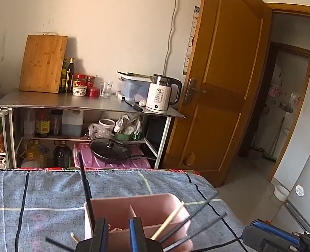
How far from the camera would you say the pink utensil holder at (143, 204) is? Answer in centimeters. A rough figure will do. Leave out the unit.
30

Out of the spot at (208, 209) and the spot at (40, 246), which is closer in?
spot at (40, 246)

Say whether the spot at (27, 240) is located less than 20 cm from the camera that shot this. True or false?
False.

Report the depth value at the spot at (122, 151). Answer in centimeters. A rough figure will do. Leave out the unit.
142

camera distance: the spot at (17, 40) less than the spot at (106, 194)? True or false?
False.

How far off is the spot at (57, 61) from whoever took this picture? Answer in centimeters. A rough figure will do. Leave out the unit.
131

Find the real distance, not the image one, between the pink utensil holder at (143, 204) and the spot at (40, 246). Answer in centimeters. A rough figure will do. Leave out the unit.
21

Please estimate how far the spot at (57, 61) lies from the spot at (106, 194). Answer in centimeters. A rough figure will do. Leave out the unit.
120

